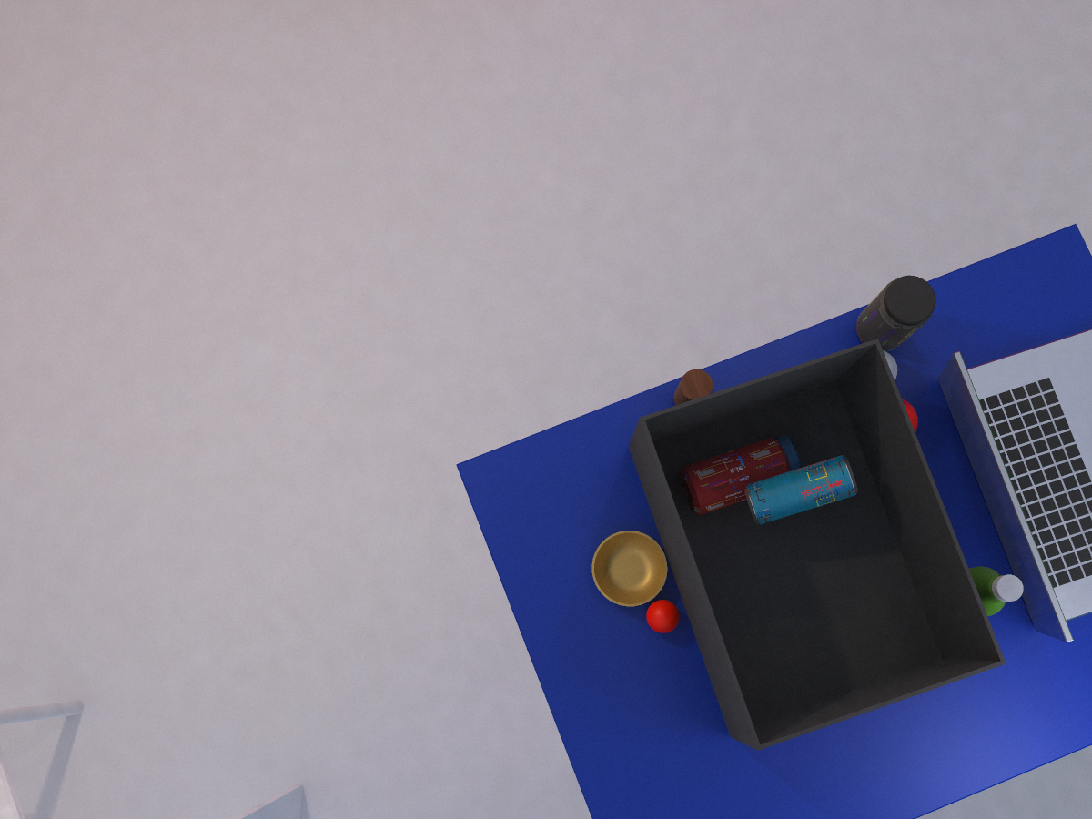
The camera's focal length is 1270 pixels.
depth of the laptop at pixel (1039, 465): 1.68 m.
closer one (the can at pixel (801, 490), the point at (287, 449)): The can at pixel (801, 490).
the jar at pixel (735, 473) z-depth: 1.63 m.
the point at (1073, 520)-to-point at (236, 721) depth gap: 0.82 m.
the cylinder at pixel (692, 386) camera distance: 1.63 m.
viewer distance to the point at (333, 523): 2.56 m.
